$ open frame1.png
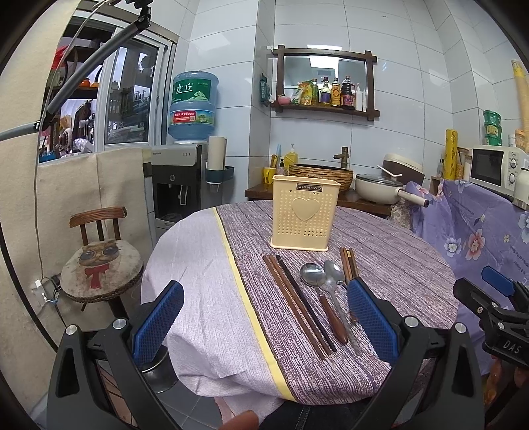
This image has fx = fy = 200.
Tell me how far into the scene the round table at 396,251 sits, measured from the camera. Judging by eye, the round table at 396,251 is 44.6cm from the camera.
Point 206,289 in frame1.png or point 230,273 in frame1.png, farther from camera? Out of point 206,289 in frame1.png and point 230,273 in frame1.png, the one further from the camera is point 230,273 in frame1.png.
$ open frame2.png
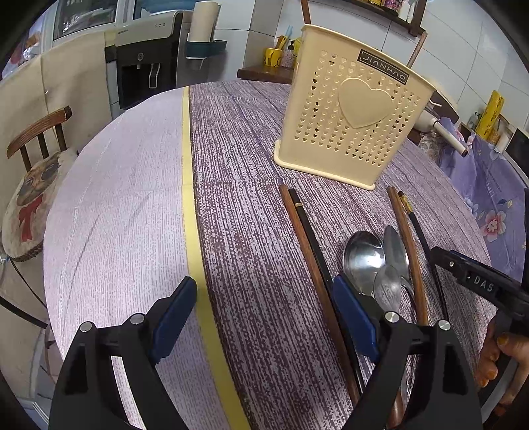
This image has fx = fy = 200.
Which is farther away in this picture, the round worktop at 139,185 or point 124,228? Of the round worktop at 139,185 and point 124,228, the one sitting further away is the round worktop at 139,185.
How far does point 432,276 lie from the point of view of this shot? In camera coordinates, point 432,276 has a depth of 16.2cm.
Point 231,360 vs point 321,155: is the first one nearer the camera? yes
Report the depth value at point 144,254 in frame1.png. Point 144,254 in frame1.png lies at roughly 101.5cm from the camera.
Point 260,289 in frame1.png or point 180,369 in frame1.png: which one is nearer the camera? The nearer to the camera, of point 260,289 in frame1.png and point 180,369 in frame1.png, is point 180,369 in frame1.png.
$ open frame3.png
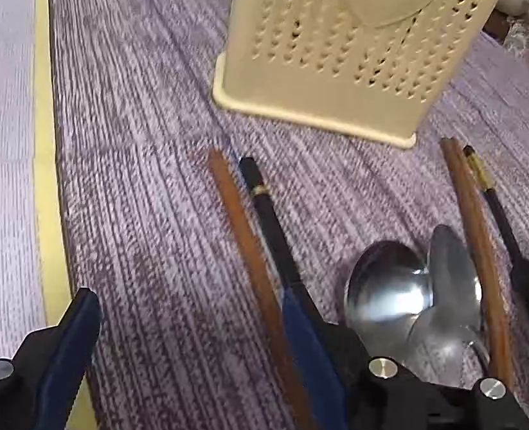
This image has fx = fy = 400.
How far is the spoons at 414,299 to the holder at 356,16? The segment joining the spoons at 414,299 and the holder at 356,16 has a length of 13.0cm.
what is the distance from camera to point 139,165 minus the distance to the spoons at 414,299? Seen from the camera, point 139,165 lies further off than the spoons at 414,299 by about 2.9cm.
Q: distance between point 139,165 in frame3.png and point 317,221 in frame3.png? Between point 139,165 in frame3.png and point 317,221 in frame3.png, the distance is 8.7cm.
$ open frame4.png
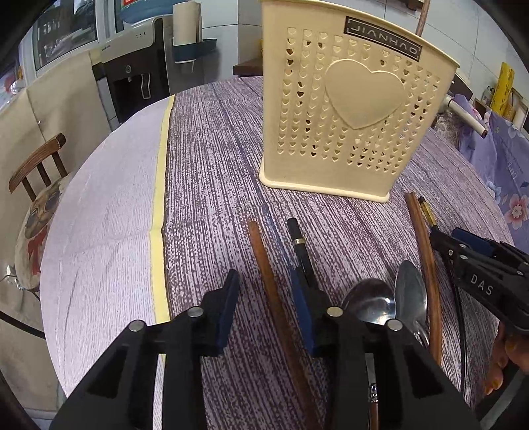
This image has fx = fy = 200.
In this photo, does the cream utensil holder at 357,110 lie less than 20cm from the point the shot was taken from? yes
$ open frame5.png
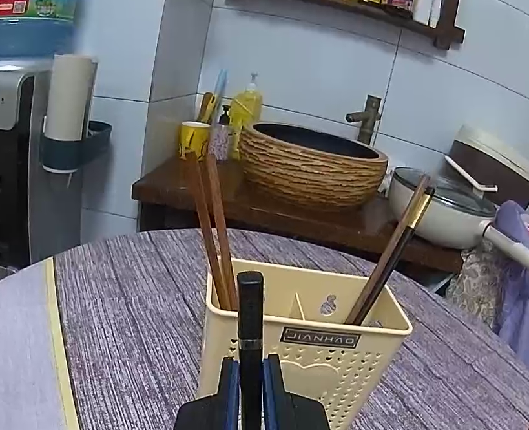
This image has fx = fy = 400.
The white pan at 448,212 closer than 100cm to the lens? yes
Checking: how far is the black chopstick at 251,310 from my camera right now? The black chopstick at 251,310 appears at a camera distance of 10.7cm.
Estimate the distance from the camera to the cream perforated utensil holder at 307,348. The camera is separated from the cream perforated utensil holder at 307,348 by 24.7cm.
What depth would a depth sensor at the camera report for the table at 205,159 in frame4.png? Relative to the camera, the table at 205,159 in frame4.png sits at a depth of 20.1cm.
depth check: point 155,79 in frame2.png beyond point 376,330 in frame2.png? yes
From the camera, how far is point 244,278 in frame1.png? The image puts point 244,278 in frame1.png at a depth of 33.8cm.
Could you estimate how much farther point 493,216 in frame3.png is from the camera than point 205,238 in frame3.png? The front-to-back separation from point 205,238 in frame3.png back to point 493,216 in frame3.png is 6.6cm.
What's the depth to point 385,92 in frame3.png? From where the picture was taken, point 385,92 in frame3.png is about 20.9cm away.
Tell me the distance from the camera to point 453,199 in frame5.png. The camera sees point 453,199 in frame5.png at a depth of 82.5cm.
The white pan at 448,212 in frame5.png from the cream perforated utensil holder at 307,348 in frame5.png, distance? A string stretched from the white pan at 448,212 in frame5.png to the cream perforated utensil holder at 307,348 in frame5.png would measure 69.2cm.
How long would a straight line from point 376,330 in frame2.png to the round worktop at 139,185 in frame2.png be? The distance separating point 376,330 in frame2.png and the round worktop at 139,185 in frame2.png is roughly 21.1cm.
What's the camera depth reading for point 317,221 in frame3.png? The z-distance from the camera to point 317,221 in frame3.png is 18.4cm.
